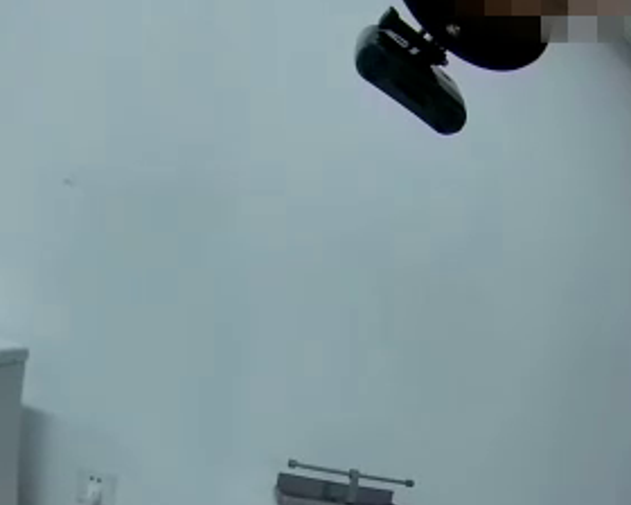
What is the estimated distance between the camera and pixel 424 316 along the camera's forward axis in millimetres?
745

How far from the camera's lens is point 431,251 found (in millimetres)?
788

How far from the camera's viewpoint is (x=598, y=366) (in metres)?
0.854

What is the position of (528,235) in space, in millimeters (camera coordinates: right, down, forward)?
(578, -77, 875)

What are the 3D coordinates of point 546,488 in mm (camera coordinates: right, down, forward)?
(706, 645, 716)

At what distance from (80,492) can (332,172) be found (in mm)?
872

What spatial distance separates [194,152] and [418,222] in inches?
19.98

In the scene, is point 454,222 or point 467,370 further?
point 454,222

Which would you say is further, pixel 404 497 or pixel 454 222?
pixel 454 222

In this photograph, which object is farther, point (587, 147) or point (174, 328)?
point (587, 147)

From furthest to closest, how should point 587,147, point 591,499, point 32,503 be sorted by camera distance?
point 587,147
point 591,499
point 32,503

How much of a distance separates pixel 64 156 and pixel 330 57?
641mm

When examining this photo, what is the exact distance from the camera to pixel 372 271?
743mm

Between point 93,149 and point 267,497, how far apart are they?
828 millimetres

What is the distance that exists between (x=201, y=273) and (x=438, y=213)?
552 mm

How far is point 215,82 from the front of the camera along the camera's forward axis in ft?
2.557

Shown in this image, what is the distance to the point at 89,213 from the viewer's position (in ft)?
2.141

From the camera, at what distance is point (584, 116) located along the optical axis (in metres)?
1.083

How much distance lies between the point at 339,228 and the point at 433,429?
50.8cm

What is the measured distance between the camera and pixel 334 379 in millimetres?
668

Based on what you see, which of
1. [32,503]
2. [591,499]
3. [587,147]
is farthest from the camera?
[587,147]

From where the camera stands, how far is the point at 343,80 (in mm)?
851

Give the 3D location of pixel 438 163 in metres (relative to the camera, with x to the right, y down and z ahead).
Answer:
(0.297, -0.230, 0.852)
